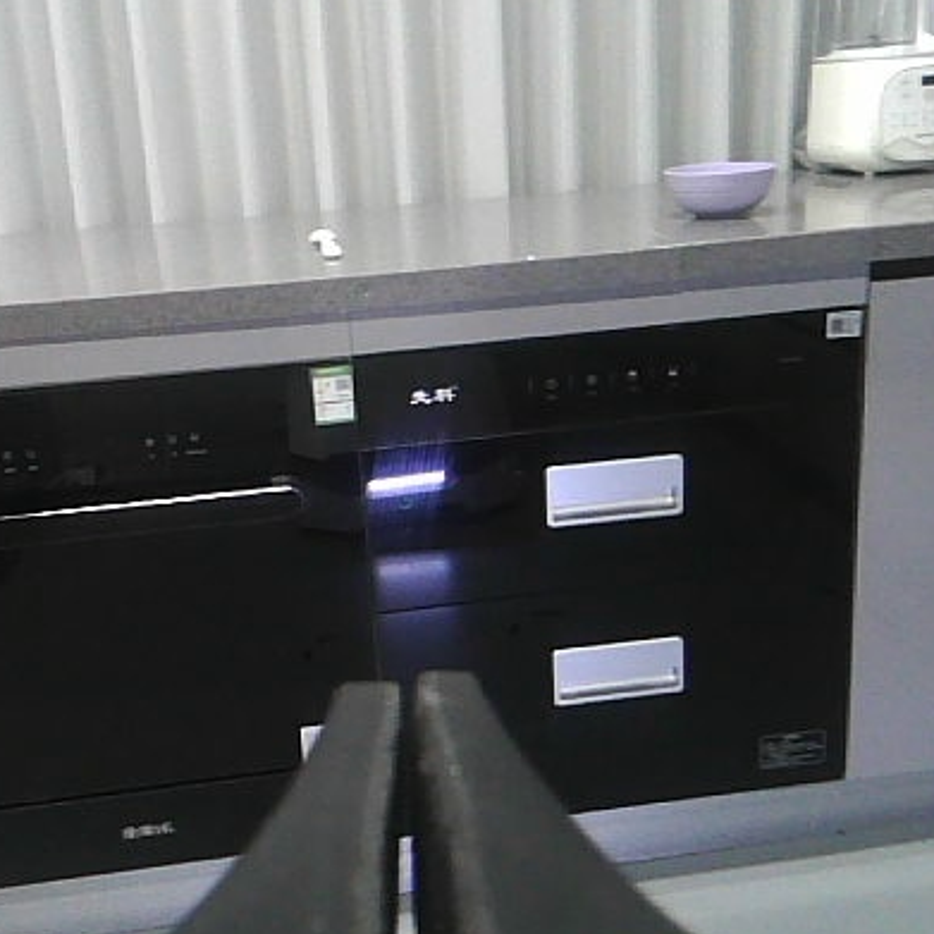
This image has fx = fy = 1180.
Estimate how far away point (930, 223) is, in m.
1.289
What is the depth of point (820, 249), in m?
1.284
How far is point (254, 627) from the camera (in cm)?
135.1
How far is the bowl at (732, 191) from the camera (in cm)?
135.4
